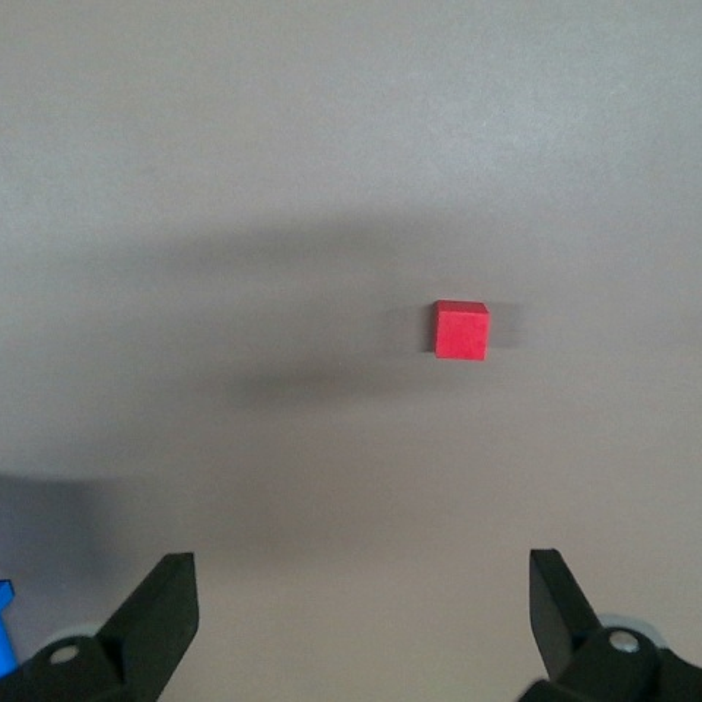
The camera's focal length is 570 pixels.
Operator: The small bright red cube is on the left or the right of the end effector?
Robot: Right.
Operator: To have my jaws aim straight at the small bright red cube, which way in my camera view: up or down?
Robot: Up.
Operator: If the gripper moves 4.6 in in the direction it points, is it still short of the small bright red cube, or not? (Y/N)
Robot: Y.
